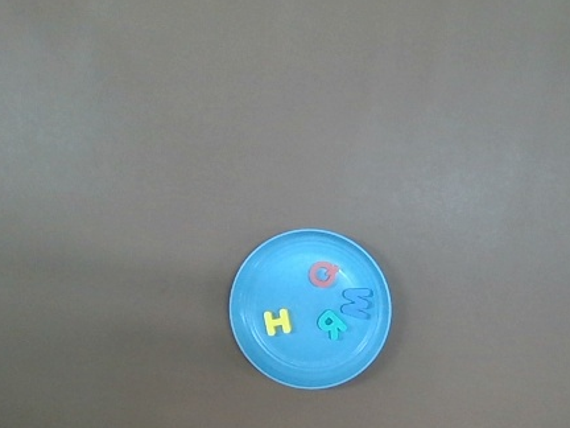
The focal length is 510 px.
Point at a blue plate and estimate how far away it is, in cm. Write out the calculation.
Location: (309, 305)
Edges: (230, 309), (391, 309)
Size in the image = 391 - 230 = 161 px
Real size ~ 19.8 cm
Distance = focal length * real size / size in the image = 510 * 19.8 / 161 = 62.7 cm
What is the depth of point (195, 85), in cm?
62.1
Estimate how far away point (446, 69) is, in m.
0.610
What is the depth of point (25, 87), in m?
0.628
